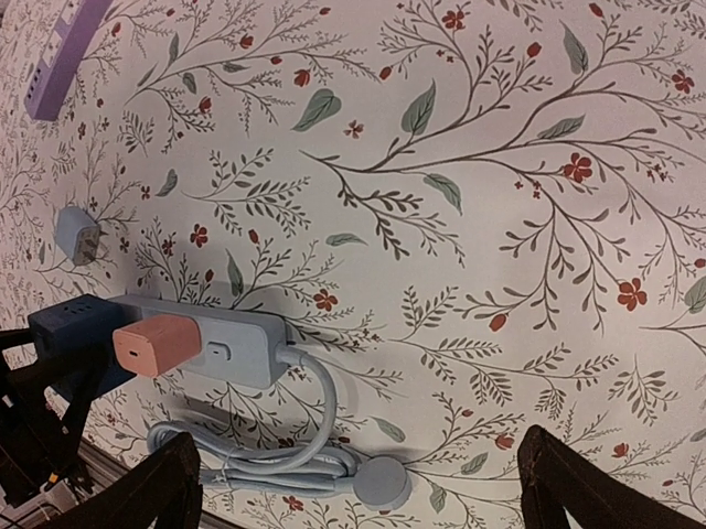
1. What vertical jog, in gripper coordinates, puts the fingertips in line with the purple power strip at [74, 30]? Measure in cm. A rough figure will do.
It's 19 cm up in the gripper's frame.
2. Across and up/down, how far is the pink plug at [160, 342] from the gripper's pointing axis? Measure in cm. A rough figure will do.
Move the gripper 11 cm to the left and 4 cm down.
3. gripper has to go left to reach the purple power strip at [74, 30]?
yes
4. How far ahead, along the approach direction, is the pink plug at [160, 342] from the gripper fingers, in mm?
Something like 98 mm.
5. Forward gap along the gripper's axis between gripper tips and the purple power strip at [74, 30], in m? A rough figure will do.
Approx. 0.26 m.
